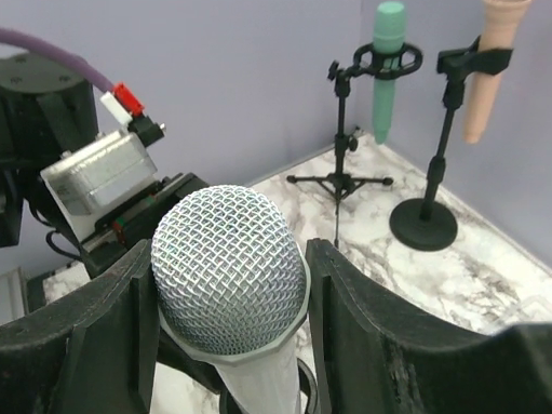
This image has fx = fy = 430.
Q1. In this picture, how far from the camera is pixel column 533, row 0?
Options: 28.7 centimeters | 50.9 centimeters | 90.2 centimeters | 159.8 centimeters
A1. 50.9 centimeters

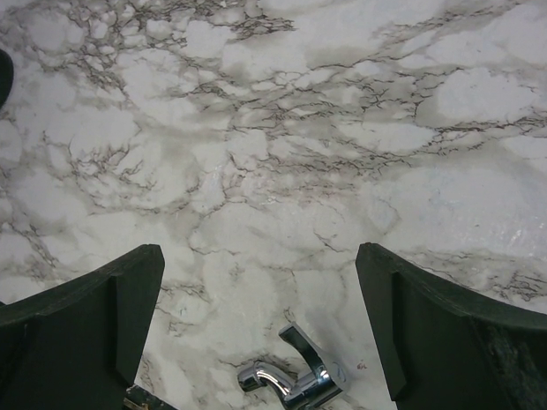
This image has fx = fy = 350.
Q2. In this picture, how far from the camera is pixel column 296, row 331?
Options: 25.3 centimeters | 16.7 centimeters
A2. 25.3 centimeters

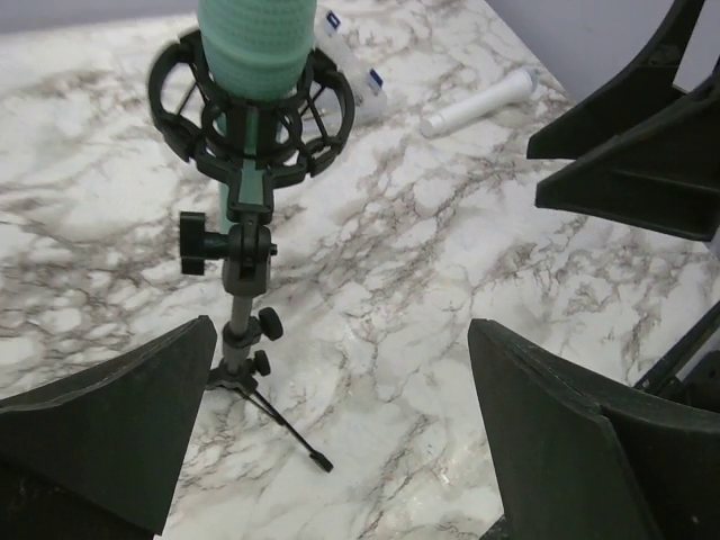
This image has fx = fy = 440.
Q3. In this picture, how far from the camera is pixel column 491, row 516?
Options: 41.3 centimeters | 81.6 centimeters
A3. 41.3 centimeters

